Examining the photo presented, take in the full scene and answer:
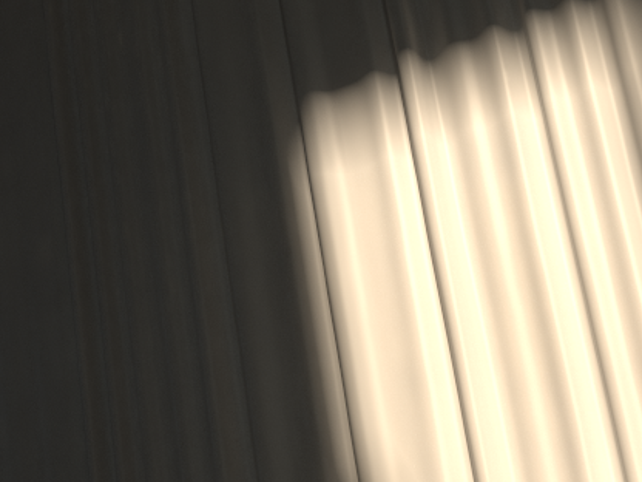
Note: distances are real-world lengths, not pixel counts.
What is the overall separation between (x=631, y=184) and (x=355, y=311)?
143 centimetres

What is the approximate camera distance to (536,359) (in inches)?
247

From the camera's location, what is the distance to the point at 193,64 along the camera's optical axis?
7626 millimetres

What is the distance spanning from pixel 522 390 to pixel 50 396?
272cm

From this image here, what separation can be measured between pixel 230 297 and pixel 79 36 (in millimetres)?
1935

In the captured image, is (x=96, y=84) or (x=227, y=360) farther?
(x=96, y=84)

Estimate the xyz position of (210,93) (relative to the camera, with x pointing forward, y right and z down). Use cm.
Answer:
(741, -60, -80)

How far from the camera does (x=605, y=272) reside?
244 inches

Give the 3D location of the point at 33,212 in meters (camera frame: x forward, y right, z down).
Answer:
(7.84, -1.68, -0.17)

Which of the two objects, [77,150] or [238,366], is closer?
[238,366]

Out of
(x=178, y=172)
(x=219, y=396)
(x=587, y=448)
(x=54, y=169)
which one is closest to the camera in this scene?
(x=587, y=448)

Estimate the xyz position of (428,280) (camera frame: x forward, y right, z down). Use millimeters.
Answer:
(6633, 515, 193)

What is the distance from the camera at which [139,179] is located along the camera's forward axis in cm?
757

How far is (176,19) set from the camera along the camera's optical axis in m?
7.71

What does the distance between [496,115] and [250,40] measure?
4.94ft

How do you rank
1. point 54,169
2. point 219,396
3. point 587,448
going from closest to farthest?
point 587,448 → point 219,396 → point 54,169

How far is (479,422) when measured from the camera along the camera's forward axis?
623cm

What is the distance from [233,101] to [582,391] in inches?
98.0

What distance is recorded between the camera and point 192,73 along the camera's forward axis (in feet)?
25.0

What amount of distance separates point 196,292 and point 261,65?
126 centimetres

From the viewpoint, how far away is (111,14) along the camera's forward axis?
7932 mm

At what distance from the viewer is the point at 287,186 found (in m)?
7.07
